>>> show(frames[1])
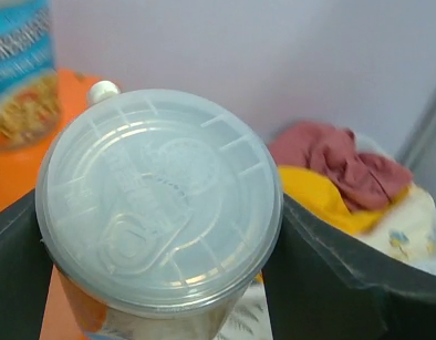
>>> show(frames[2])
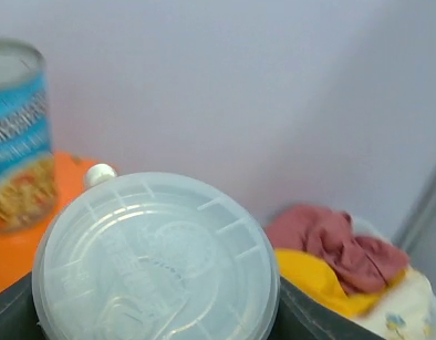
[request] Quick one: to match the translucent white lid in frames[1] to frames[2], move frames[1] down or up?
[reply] down
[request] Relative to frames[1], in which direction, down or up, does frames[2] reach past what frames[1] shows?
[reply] up
